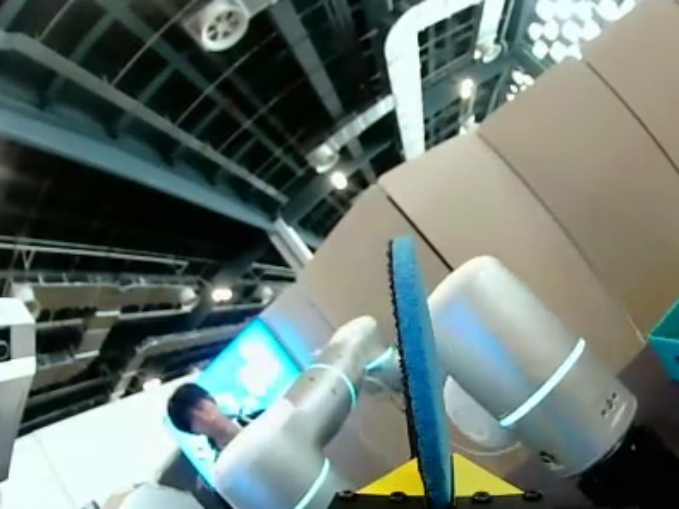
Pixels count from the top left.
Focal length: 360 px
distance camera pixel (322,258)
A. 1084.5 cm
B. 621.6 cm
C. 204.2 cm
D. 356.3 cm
C.
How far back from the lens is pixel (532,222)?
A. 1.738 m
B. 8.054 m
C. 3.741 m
A.
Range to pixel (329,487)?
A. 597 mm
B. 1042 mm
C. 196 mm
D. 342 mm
D.
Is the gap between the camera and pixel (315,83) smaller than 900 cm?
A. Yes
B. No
A.
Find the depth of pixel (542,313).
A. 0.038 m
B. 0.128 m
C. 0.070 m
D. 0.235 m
D.
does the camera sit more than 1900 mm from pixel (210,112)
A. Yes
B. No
A.
